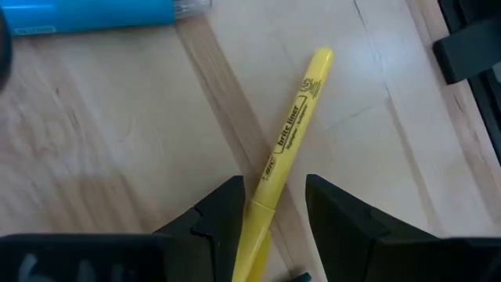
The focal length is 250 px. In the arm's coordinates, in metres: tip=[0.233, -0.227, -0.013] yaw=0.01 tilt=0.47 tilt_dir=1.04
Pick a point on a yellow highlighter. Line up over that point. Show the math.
Yellow highlighter: at (291, 128)
Going straight down, the gripper lands at: (275, 187)
Error right in the image ≈ 0.002 m
Error up in the image ≈ 0.025 m
Image right, in the arm's axes = (cos(yaw), sin(yaw)) = (cos(0.01), sin(0.01)) = (1.000, 0.010)
Image up, in the arm's axes = (-sin(yaw), cos(yaw)) = (-0.010, 1.000)
Move = error right × image right + error up × image up = 0.002 × (1.000, 0.010) + 0.025 × (-0.010, 1.000) = (0.002, 0.025) m
Goal = tip + move = (0.233, -0.227) + (0.002, 0.025) = (0.235, -0.202) m
Length of the move = √(0.002² + 0.025²) = 0.025 m
Lined up already (within 0.02 m)? 0.025 ≥ 0.02, so no
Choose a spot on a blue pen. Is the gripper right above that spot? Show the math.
Blue pen: at (93, 12)
Going straight down, the gripper lands at: (275, 187)
Error right in the image ≈ -0.068 m
Error up in the image ≈ 0.063 m
Image right, in the arm's axes = (cos(yaw), sin(yaw)) = (cos(0.01), sin(0.01)) = (1.000, 0.010)
Image up, in the arm's axes = (-sin(yaw), cos(yaw)) = (-0.010, 1.000)
Move = error right × image right + error up × image up = -0.068 × (1.000, 0.010) + 0.063 × (-0.010, 1.000) = (-0.069, 0.062) m
Goal = tip + move = (0.233, -0.227) + (-0.069, 0.062) = (0.164, -0.165) m
Length of the move = √((-0.069)² + 0.062²) = 0.093 m
Lined up (within 0.02 m)? 0.093 ≥ 0.02, so no
